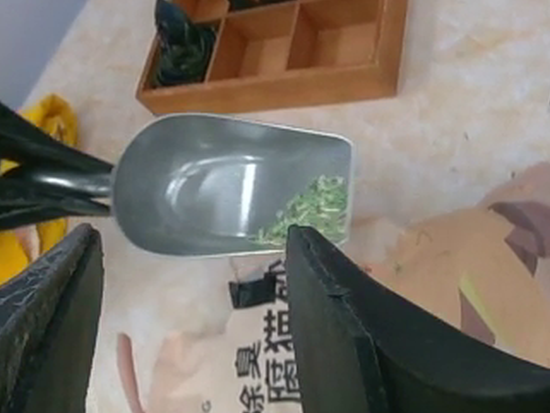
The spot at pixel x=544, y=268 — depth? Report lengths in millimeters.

Around 405 mm.

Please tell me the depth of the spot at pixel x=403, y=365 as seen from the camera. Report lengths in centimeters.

The depth is 7.7 cm.

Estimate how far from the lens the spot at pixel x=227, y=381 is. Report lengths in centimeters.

That's 44.3 cm.

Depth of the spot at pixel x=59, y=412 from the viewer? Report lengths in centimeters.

Its depth is about 10.2 cm.

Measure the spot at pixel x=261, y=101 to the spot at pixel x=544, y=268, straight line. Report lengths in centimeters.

Around 31.4 cm.

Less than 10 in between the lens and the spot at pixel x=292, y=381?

nope

